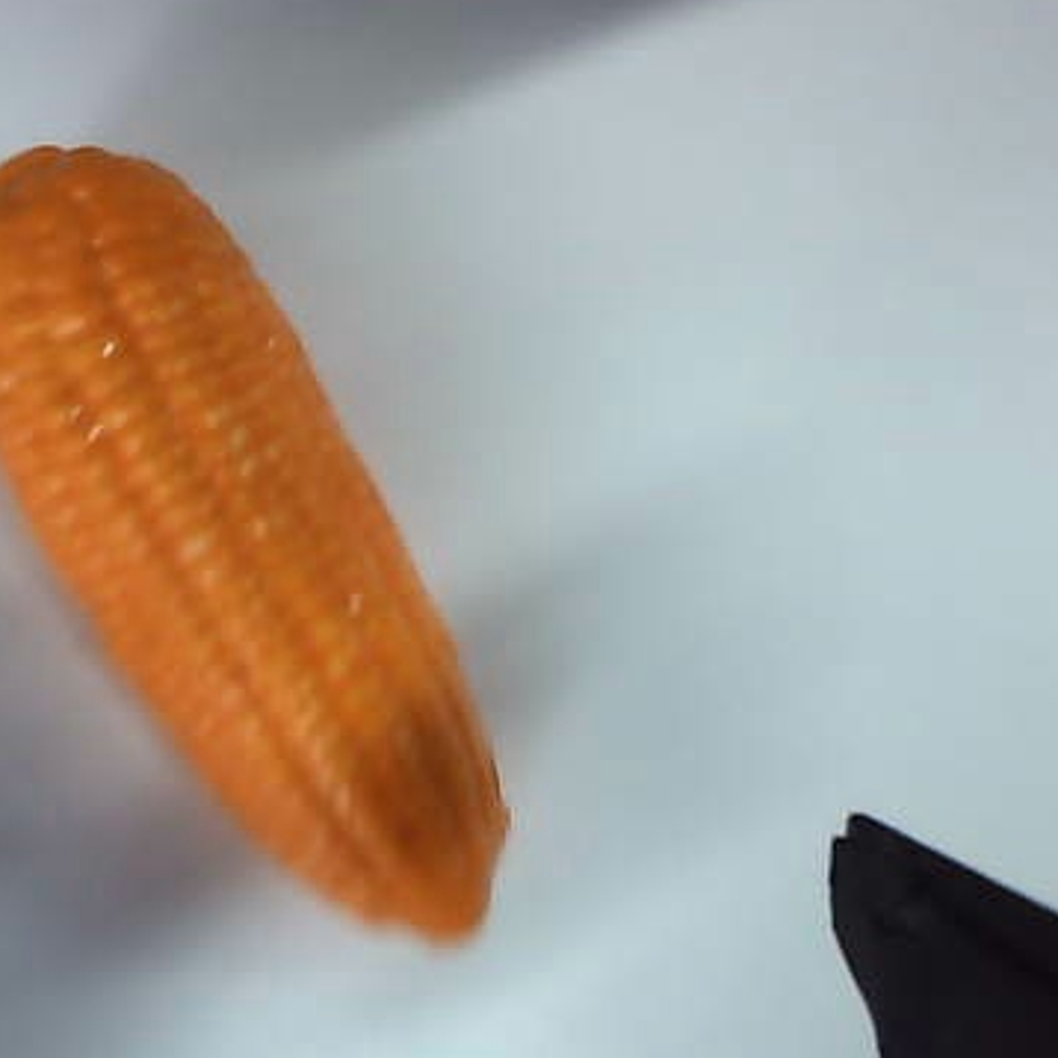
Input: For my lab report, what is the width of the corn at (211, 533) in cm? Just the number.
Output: 4.8
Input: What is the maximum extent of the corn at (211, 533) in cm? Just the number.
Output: 13.5
